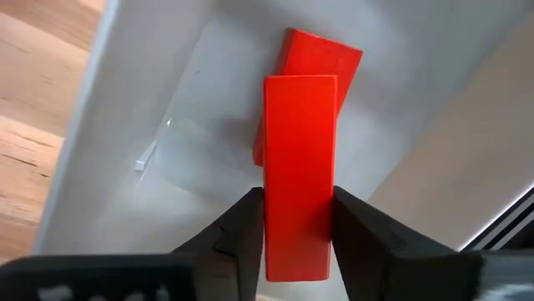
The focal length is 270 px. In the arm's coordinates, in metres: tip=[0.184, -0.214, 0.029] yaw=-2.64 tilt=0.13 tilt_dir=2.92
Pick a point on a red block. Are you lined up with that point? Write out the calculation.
Red block: at (301, 167)
Where the gripper would land: (297, 197)
Gap right in the picture ≈ -0.002 m
Gap up in the picture ≈ 0.019 m
Picture right, in the arm's axes = (cos(yaw), sin(yaw)) = (cos(-2.64), sin(-2.64)) = (-0.877, -0.481)
Picture up, in the arm's axes = (-sin(yaw), cos(yaw)) = (0.481, -0.877)
Move = gap right * picture right + gap up * picture up = -0.002 * (-0.877, -0.481) + 0.019 * (0.481, -0.877) = (0.011, -0.016) m
New position = tip + move = (0.184, -0.214) + (0.011, -0.016) = (0.195, -0.230) m
Length of the move = sqrt(0.011^2 + (-0.016)^2) = 0.019 m
Lined up (within 0.02 m)? 0.019 < 0.02, so yes
